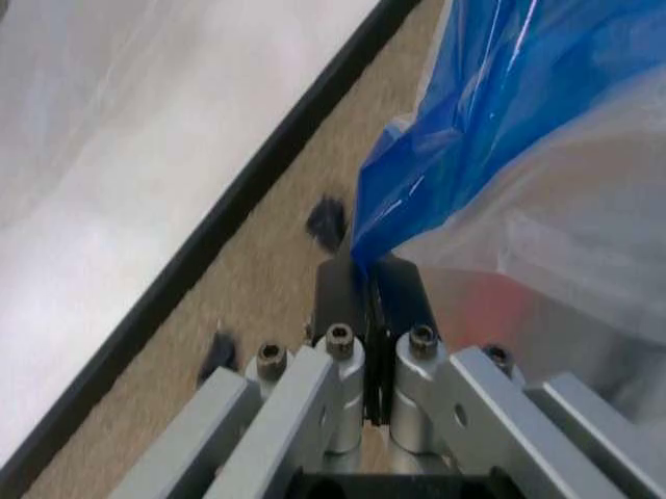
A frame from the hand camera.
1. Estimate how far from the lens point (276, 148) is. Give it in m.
0.399
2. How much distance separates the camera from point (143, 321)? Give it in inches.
15.7
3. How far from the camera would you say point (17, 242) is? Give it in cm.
25.8
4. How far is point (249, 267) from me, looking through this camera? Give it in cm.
41.8
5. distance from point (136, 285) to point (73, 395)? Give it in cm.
12.9
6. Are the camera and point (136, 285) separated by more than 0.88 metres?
nope
